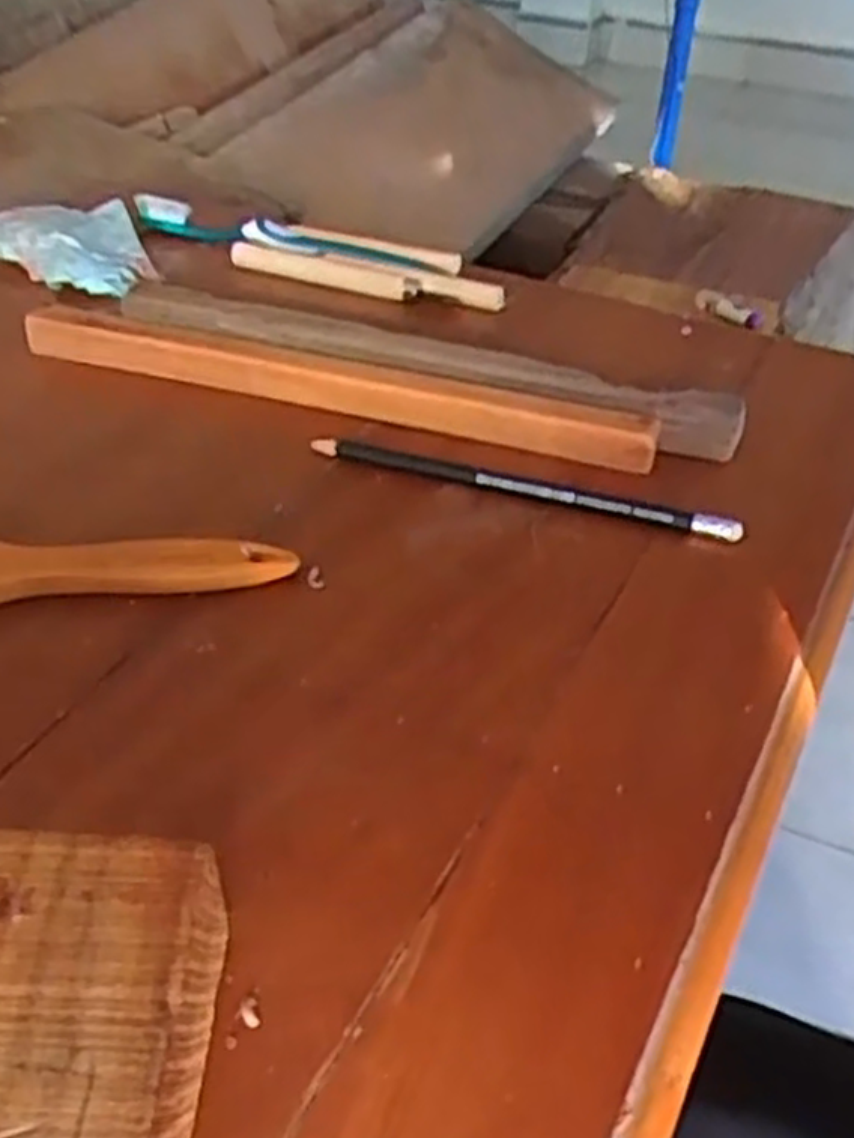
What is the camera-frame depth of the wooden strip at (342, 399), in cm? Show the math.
Opposite edges: (22, 322), (658, 452)
Real size parallel to the image plane ≈ 29.1 cm
Apparent size = sqrt((658 - 22)^2 + (452 - 322)^2) = 649 px
Focal length ≈ 1060 px
Depth = focal length * real size / apparent size = 1060 * 29.1 / 649 = 47.5 cm
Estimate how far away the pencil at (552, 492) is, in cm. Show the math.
Opposite edges: (310, 443), (744, 536)
Real size parallel to the image plane ≈ 18.0 cm
Apparent size = sqrt((744 - 310)^2 + (536 - 443)^2) = 444 px
Depth = focal length * real size / apparent size = 1060 * 18.0 / 444 = 43.0 cm
